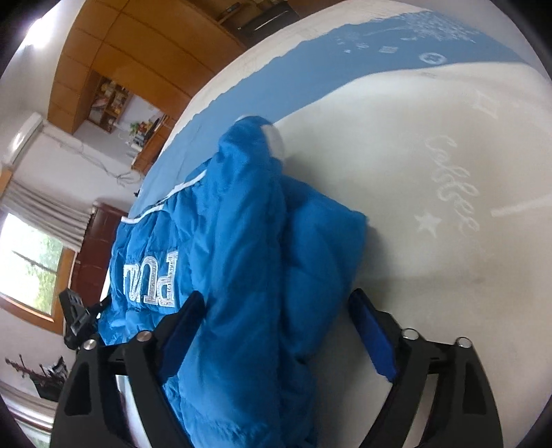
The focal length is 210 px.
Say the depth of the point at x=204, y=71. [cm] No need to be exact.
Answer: Around 139 cm.
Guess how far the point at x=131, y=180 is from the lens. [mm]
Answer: 2376 mm from the camera.
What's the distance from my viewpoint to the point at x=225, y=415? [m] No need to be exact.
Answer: Around 0.07 m.
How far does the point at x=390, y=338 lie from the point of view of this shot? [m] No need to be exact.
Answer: Estimated at 0.07 m.
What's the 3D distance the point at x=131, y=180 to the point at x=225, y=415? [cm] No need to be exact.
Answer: About 315 cm.
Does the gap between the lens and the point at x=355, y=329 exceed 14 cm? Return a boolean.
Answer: False
